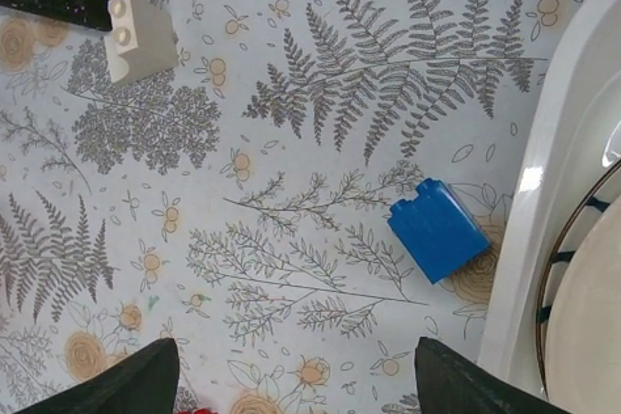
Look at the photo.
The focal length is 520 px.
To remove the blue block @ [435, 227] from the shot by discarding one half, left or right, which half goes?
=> right
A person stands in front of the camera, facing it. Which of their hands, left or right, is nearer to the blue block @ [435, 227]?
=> left
